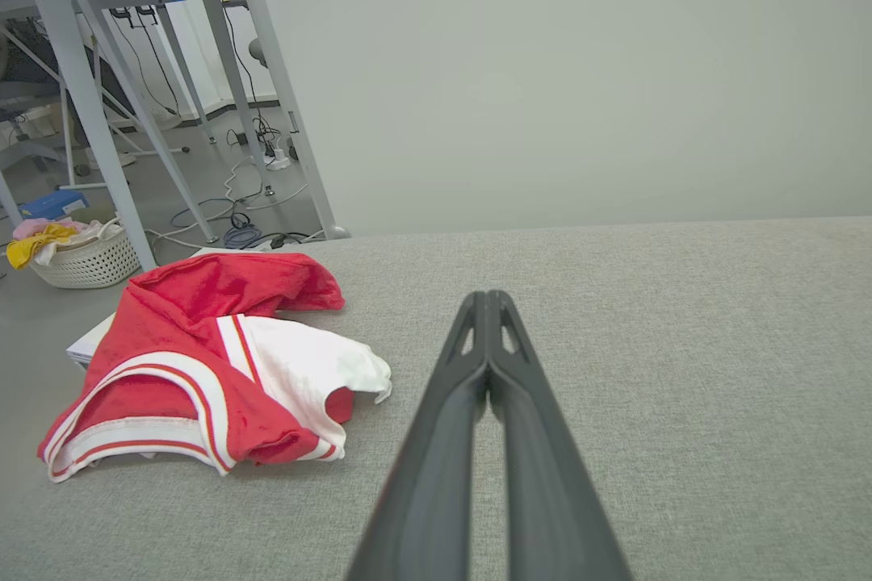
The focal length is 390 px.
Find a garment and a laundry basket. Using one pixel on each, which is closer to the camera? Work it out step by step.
Garment: at (198, 364), depth ≈ 25.8 cm
Laundry basket: at (88, 258), depth ≈ 102.0 cm
Comparison: 25.8 < 102.0
Answer: garment
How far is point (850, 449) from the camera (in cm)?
21.5
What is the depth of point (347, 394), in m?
0.266
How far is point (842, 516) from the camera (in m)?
0.190
